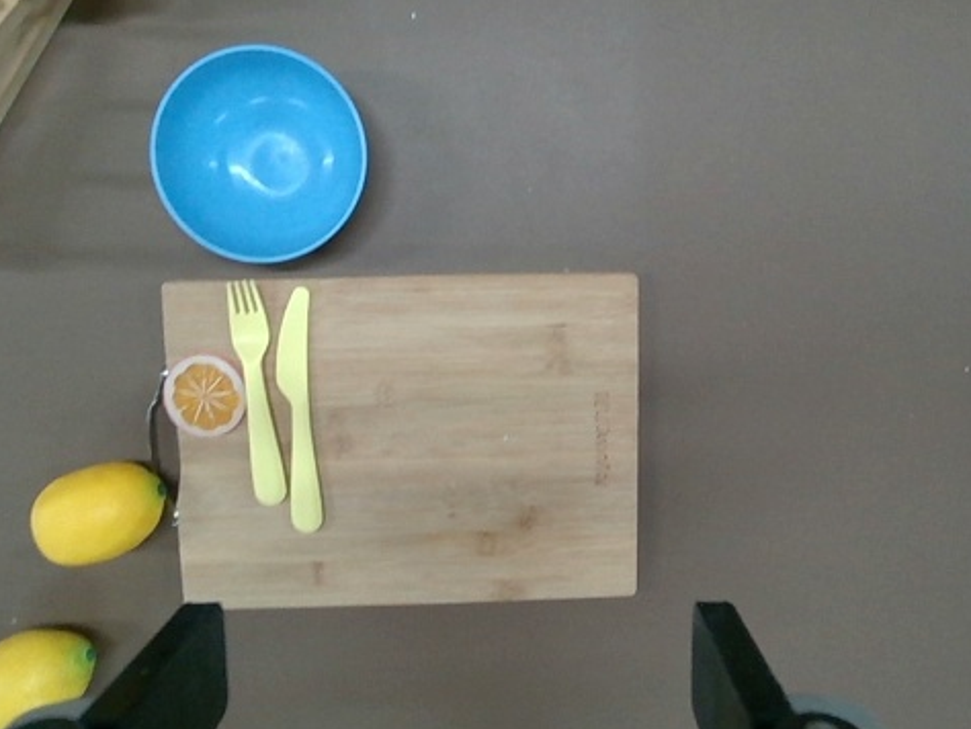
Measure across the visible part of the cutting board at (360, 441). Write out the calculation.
Actual size ~ 32.3 cm
Opposite edges: (178, 443), (635, 439)
Size in the image = sqrt((635 - 178)**2 + (443 - 439)**2) = 457 px
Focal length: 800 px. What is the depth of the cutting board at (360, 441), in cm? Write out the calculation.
Distance from the camera = focal length * actual size / size in the image = 800 * 32.3 / 457 = 56.5 cm
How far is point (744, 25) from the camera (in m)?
0.55
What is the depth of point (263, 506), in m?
0.56
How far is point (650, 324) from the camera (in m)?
0.57
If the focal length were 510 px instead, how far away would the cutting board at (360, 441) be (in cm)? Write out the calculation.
Distance from the camera = focal length * actual size / size in the image = 510 * 32.3 / 457 = 36.0 cm
